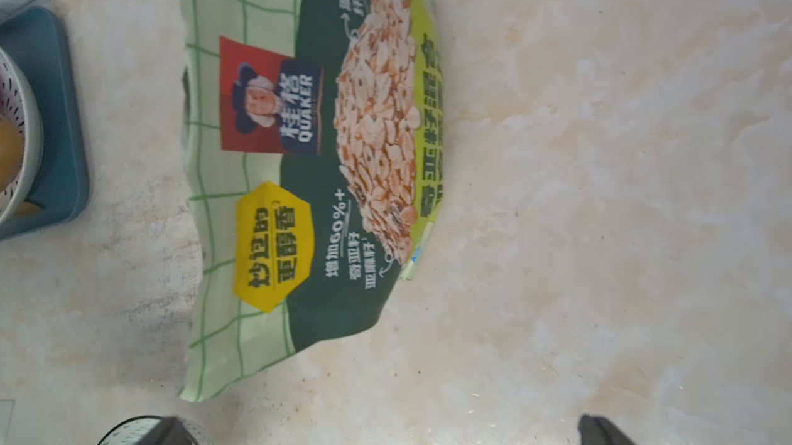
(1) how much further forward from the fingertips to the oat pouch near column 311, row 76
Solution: approx. 125 mm
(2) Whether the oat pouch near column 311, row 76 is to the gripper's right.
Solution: no
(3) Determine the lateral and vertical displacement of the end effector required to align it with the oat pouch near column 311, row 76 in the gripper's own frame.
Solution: 37 mm left and 43 mm up
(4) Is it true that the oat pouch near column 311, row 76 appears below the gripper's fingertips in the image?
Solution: no
